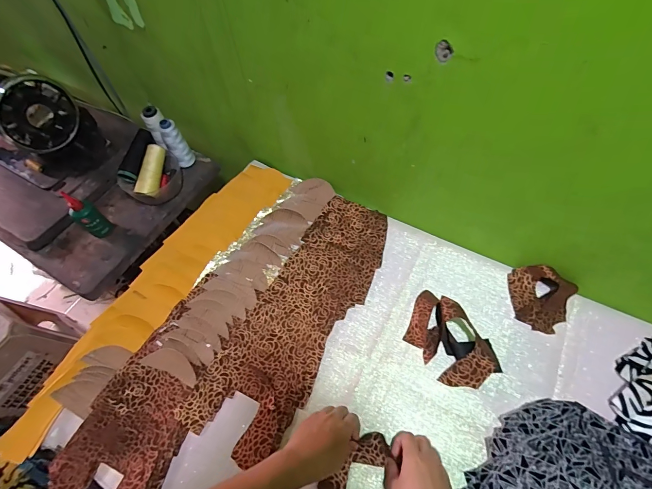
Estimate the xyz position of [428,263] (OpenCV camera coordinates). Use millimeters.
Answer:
(189, 35, 623)

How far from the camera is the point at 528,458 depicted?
443 mm

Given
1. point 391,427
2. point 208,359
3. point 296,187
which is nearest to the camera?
point 391,427

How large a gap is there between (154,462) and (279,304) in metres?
0.286

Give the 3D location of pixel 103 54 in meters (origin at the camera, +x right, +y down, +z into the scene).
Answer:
(-0.519, -0.444, 0.787)

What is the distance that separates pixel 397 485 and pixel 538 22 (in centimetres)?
52.8

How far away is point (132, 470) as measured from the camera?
478 mm

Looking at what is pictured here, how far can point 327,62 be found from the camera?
0.482 meters

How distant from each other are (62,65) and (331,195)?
0.985 meters

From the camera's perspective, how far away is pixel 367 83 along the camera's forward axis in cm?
47.2

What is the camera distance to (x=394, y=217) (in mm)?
673

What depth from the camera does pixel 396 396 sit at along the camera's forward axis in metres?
0.515

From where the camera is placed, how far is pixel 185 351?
1.814 ft

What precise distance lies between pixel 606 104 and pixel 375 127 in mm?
279

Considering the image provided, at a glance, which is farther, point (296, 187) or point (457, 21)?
point (296, 187)

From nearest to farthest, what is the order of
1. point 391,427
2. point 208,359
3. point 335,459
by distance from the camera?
point 335,459
point 391,427
point 208,359

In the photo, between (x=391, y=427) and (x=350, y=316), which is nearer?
(x=391, y=427)

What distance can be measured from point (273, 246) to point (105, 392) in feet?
1.157

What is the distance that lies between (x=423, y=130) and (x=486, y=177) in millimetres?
115

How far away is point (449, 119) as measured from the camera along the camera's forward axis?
0.447 metres

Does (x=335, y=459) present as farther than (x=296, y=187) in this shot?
No

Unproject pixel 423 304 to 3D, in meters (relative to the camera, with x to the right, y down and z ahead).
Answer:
(0.162, 0.100, 0.559)

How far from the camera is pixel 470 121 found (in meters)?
0.434
